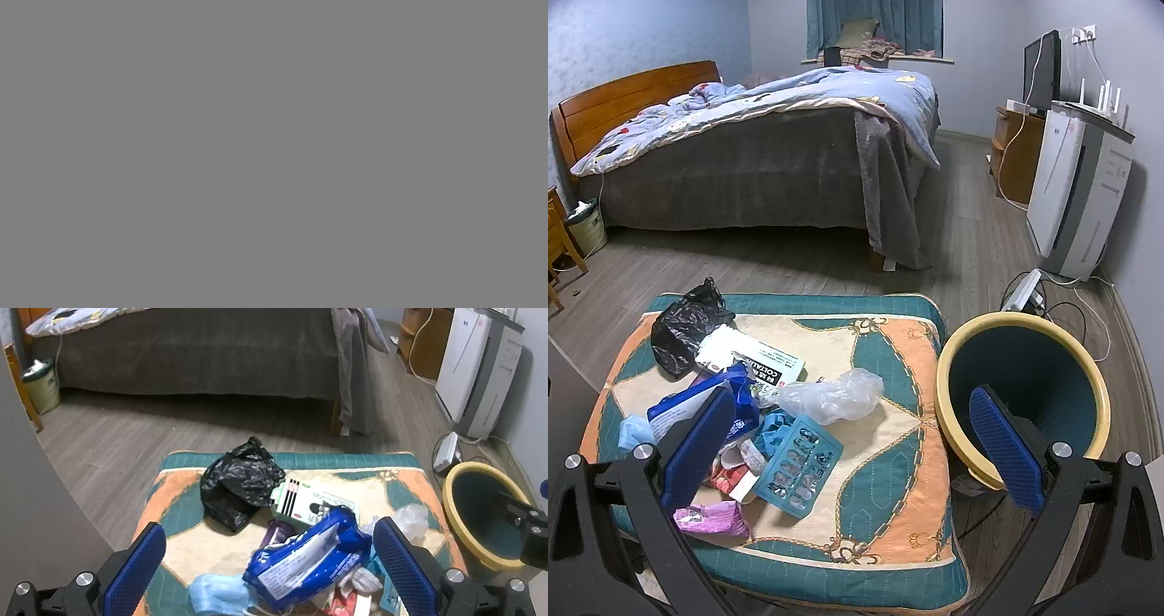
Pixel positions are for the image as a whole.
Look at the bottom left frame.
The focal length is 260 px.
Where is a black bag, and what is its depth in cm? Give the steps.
Pixel: (239, 485)
Edges: (205, 515), (273, 457)
Apparent size = √((273 − 205)² + (515 − 457)²) = 89 px
Real size ≈ 14.5 cm
Depth = focal length × real size ÷ apparent size = 260 × 14.5 ÷ 89 = 42.4 cm
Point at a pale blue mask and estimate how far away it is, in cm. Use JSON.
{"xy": [217, 595], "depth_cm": 26.8}
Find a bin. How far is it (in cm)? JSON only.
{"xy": [477, 505], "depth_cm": 46.0}
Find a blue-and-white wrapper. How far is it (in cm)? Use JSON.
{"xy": [303, 558], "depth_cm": 26.5}
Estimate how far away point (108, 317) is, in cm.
88.3
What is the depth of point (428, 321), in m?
1.227
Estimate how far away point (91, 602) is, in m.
0.055
